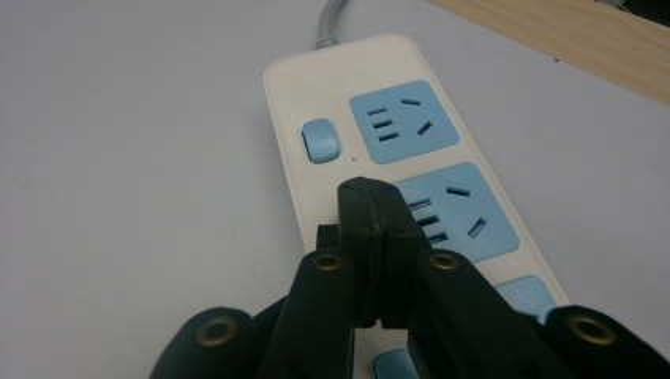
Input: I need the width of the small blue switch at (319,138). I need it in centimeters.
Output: roughly 1.2 centimeters
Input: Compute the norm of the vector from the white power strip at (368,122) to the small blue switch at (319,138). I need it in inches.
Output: roughly 0.8 inches
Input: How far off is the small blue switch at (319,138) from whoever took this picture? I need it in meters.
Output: roughly 0.128 meters
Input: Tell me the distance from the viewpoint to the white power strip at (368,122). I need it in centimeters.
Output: roughly 13.2 centimeters
